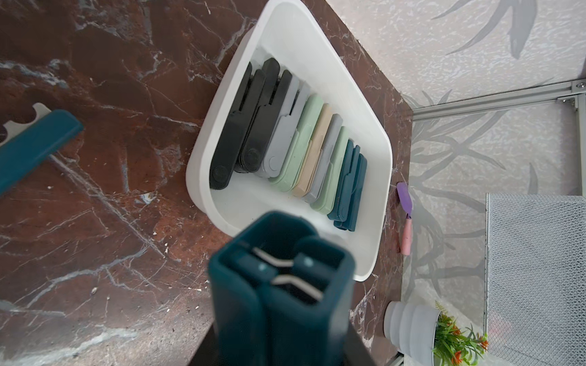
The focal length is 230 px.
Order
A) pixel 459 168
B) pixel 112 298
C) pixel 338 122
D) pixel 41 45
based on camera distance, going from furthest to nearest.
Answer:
1. pixel 459 168
2. pixel 338 122
3. pixel 112 298
4. pixel 41 45

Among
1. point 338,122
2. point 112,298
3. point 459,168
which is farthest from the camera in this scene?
point 459,168

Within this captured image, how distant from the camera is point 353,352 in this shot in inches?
2.60

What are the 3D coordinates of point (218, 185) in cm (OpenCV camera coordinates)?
(-7.6, 0.2, 22.8)

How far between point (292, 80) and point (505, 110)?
70.6 cm

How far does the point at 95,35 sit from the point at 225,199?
0.178m

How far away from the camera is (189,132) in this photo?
0.769ft

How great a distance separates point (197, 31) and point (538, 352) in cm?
87.0

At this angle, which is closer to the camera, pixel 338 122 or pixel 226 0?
pixel 226 0

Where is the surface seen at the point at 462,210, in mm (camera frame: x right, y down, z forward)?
(495, 75, 702)

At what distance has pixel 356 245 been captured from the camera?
42.6 cm

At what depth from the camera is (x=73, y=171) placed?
169mm

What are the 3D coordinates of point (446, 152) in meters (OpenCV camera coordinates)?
(0.486, -0.093, 0.752)

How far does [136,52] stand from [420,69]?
25.77 inches

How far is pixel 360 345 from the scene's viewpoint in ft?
0.227

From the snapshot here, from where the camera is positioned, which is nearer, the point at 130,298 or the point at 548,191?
the point at 130,298

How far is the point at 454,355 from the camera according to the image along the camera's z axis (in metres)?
0.523

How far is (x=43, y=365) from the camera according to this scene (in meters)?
0.161

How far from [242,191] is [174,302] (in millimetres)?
129

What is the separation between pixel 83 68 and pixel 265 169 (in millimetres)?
183

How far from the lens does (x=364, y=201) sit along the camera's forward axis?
454 millimetres

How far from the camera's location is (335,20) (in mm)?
429

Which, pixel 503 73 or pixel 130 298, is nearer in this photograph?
pixel 130 298
